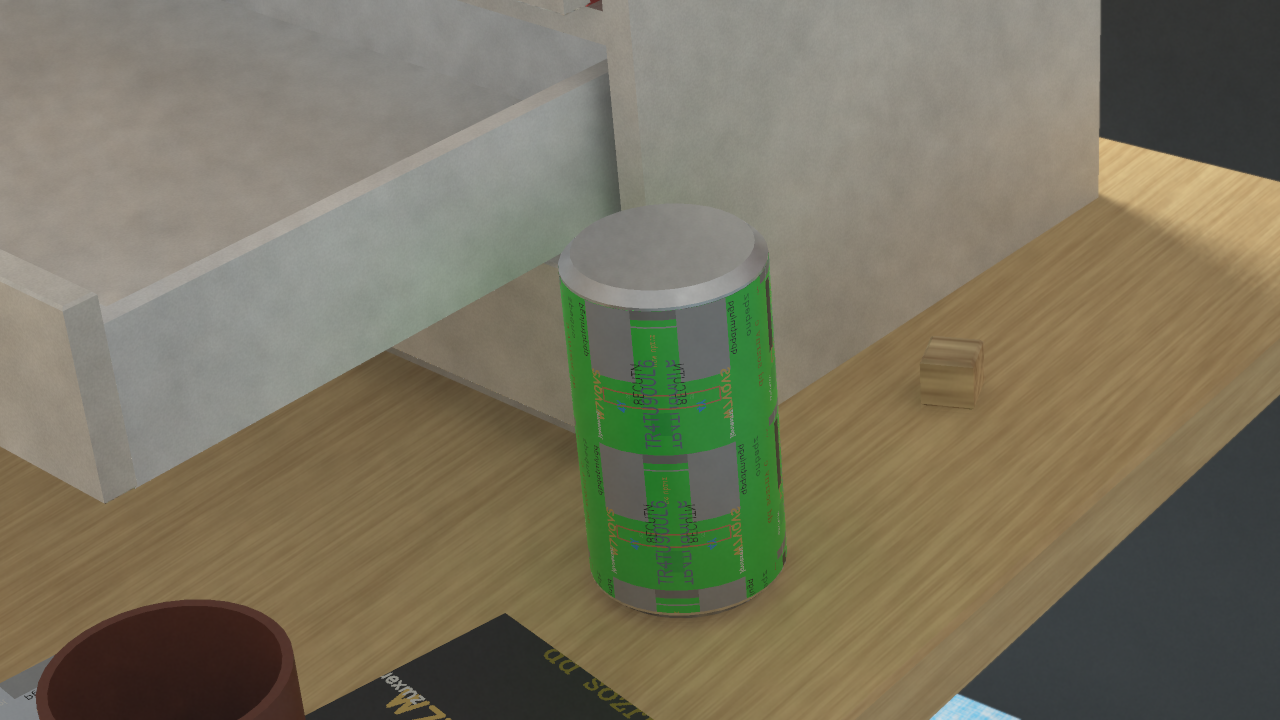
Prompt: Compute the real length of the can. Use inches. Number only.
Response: 5.3

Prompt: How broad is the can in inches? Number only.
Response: 2.5

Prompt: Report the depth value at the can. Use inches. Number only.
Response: 31.5

